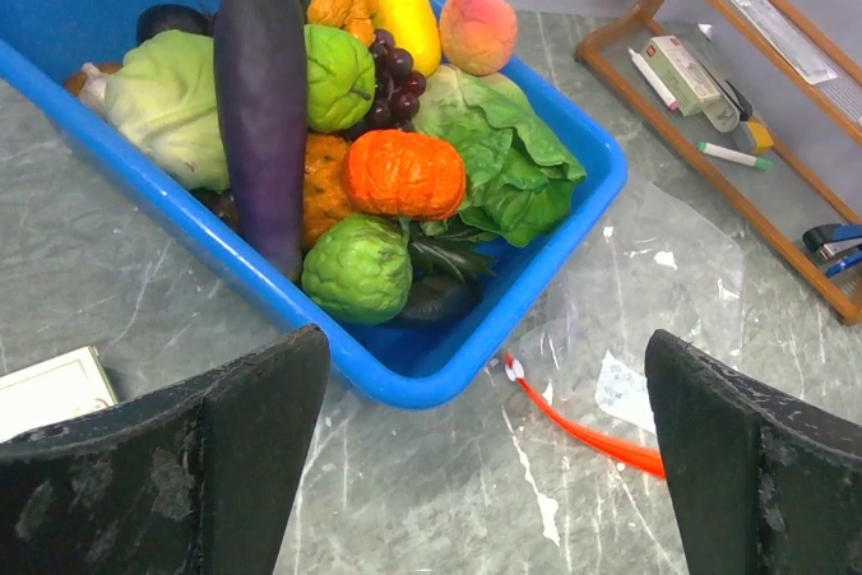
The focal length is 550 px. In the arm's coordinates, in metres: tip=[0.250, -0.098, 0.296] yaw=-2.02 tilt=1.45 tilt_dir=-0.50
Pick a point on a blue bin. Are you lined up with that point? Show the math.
Blue bin: at (51, 10)
Spot straight below the gripper: (343, 502)
Gap right in the image ≈ -0.250 m
Gap up in the image ≈ 0.277 m
Image right, in the arm's axes = (cos(yaw), sin(yaw)) = (cos(-2.02), sin(-2.02)) = (-0.434, -0.901)
Image up, in the arm's axes = (-sin(yaw), cos(yaw)) = (0.901, -0.434)
Move = gap right * image right + gap up * image up = -0.250 * (-0.434, -0.901) + 0.277 * (0.901, -0.434) = (0.358, 0.105) m
New position = tip + move = (0.250, -0.098) + (0.358, 0.105) = (0.608, 0.007) m
Length of the move = sqrt(0.358^2 + 0.105^2) = 0.373 m
Lined up (within 0.02 m)? 0.373 >= 0.02, so no
